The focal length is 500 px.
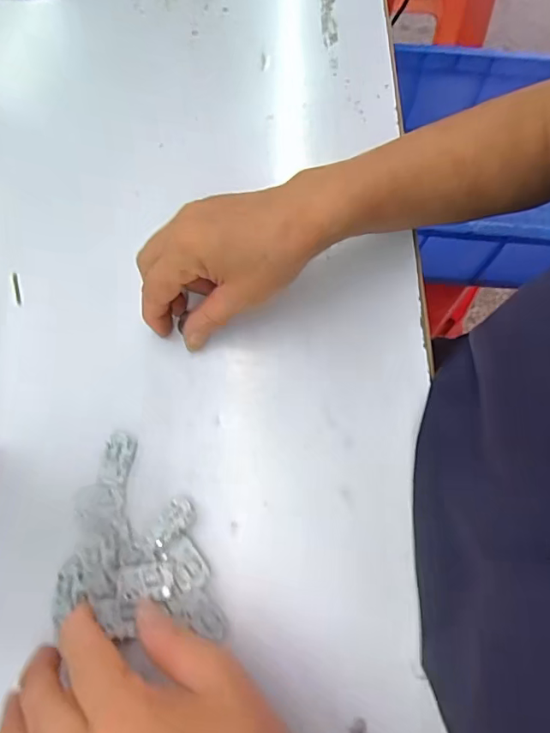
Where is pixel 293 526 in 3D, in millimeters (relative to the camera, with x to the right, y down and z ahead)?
(11, 93, 305)

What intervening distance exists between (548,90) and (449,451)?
0.245 metres

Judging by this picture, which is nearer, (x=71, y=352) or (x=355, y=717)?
(x=355, y=717)

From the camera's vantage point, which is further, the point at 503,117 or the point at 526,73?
the point at 526,73

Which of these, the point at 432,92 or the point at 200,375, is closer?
the point at 200,375

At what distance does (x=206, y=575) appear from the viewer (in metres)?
0.293

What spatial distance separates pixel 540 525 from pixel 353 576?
0.123 metres

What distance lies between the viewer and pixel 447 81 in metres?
0.669

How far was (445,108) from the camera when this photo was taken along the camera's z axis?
0.691m

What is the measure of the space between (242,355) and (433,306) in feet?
1.478

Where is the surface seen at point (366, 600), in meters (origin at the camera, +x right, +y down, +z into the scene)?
(0.051, 0.129, 0.289)

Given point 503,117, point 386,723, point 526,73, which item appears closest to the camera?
point 386,723

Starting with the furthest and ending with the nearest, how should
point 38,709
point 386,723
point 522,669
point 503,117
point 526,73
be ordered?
point 526,73 > point 503,117 > point 386,723 > point 38,709 > point 522,669

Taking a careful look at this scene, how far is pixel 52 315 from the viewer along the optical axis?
0.356 m

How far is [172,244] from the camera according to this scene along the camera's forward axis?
28.8 centimetres

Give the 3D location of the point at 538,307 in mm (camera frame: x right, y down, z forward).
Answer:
(121, -28, 225)

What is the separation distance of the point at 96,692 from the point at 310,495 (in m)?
0.143

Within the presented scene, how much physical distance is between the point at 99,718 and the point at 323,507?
148 mm

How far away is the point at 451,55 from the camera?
646mm

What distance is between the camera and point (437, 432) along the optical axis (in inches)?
11.44

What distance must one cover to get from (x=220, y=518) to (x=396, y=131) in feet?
1.097

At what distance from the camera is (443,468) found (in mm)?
271

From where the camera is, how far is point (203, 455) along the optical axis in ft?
1.045
